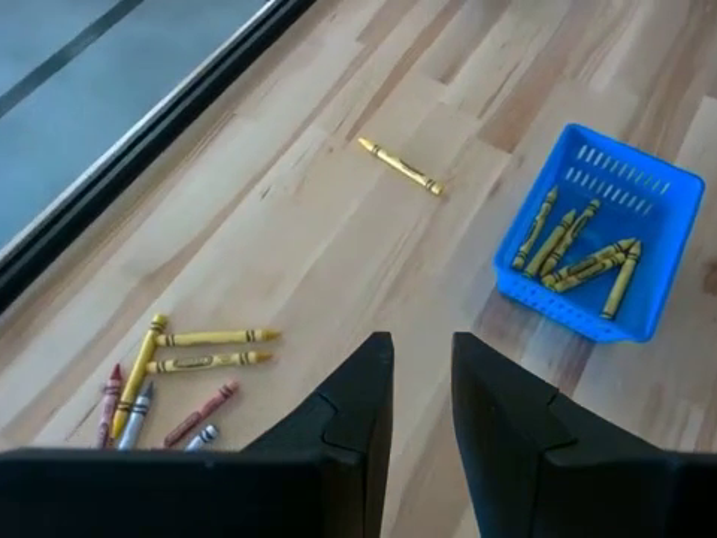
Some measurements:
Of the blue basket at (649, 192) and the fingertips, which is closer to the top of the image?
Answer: the blue basket at (649, 192)
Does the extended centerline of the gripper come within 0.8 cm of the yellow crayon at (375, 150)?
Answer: no
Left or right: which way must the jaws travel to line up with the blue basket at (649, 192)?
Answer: right
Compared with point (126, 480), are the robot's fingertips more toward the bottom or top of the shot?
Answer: top
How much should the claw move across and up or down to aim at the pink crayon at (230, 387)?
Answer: left by 12.0 cm, then down by 14.3 cm
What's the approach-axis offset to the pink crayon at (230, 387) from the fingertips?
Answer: approximately 20.5 cm
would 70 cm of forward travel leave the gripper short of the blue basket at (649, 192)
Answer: no
